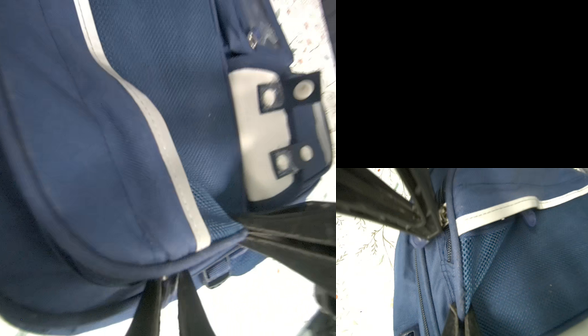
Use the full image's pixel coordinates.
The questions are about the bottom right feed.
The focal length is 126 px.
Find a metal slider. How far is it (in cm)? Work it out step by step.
Pixel: (443, 214)
Edges: (442, 204), (444, 227)
Span in the image = sqrt((444 - 442)^2 + (227 - 204)^2) = 23 px
True span: about 1.6 cm
Depth = focal length * true span / span in the image = 126 * 1.6 / 23 = 8.8 cm
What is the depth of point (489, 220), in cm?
8.8
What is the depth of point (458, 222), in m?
0.084
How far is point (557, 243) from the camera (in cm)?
11.3
